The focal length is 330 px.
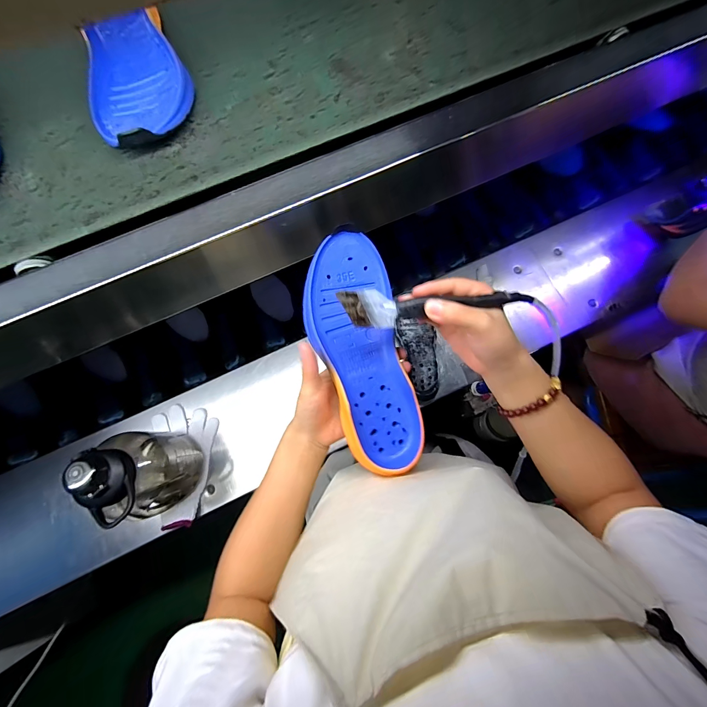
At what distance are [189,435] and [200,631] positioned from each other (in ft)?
1.565

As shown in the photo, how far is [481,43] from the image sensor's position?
353mm

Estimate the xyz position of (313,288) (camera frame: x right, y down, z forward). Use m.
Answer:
(-0.039, -0.065, 0.331)

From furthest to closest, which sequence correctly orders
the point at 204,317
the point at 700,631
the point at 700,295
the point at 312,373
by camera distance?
the point at 204,317, the point at 700,295, the point at 312,373, the point at 700,631

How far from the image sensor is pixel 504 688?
6.28 inches

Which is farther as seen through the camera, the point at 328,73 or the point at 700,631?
the point at 328,73

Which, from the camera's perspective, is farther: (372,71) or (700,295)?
(700,295)

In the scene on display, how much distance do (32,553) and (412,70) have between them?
1.028 meters

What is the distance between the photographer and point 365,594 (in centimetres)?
21.7

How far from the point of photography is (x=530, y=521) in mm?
230

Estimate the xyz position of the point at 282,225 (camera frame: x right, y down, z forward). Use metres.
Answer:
(-0.155, -0.281, 0.735)

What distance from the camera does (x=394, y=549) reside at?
24.1cm

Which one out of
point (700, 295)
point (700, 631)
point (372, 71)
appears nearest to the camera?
point (700, 631)

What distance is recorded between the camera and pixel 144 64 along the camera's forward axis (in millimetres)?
343

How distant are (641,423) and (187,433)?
106.2 centimetres

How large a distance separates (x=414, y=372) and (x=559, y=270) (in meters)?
0.424

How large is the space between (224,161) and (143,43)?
161 mm

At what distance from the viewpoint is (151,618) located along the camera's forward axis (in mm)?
1144

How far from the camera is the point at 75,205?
1.061ft

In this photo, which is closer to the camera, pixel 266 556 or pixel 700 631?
pixel 700 631

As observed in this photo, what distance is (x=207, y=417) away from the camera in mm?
691

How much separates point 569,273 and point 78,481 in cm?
97.6

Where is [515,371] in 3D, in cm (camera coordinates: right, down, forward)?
(15.1, 1.6, 30.6)
